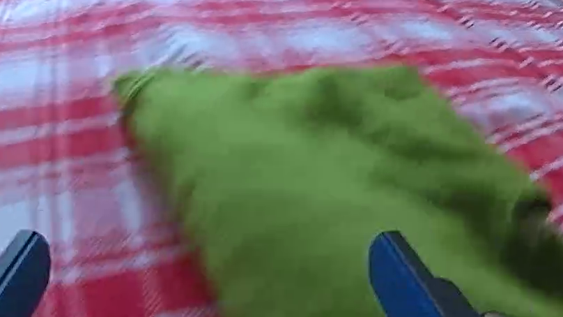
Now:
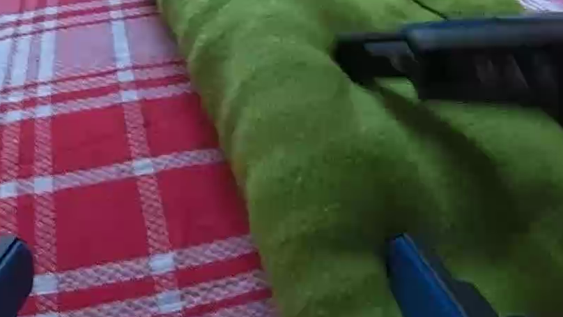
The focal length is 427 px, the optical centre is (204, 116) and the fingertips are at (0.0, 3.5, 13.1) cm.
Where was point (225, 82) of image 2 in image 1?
[217, 252]
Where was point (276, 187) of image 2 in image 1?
out of view
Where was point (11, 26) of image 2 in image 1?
[28, 180]
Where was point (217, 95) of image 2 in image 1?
[212, 263]
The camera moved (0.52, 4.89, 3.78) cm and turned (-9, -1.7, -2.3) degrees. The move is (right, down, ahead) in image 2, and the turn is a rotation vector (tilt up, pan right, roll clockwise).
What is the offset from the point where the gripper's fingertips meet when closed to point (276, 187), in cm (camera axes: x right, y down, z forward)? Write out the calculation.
Match in image 1: out of view, so can't triangulate
Estimated depth ≈ 11.8 cm
Right of the camera = (x - centre x) · depth / focal length = (276 - 204) · 11.8 / 427 = 2.0 cm
Down from the camera = (y - centre y) · depth / focal length = (187 - 116) · 11.8 / 427 = 2.0 cm
From the fingertips = (right, down, depth) - fingertips = (2.0, 2.0, 11.8) - (0.0, 3.5, 13.1) = (2.0, -1.5, -1.3) cm
Would closing now pinch that exact spot? maybe
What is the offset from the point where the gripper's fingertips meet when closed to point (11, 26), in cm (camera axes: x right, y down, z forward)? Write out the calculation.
Match in image 1: (28, 180)
Lens distortion: too large to triangulate
Estimated depth ≈ 22.7 cm
Right of the camera ≈ -11.2 cm
Down from the camera ≈ -5.3 cm
From the fingertips = (right, down, depth) - fingertips = (-11.2, -5.3, 22.7) - (0.0, 3.5, 13.1) = (-11.2, -8.8, 9.6) cm
Would closing now pinch that exact spot? no
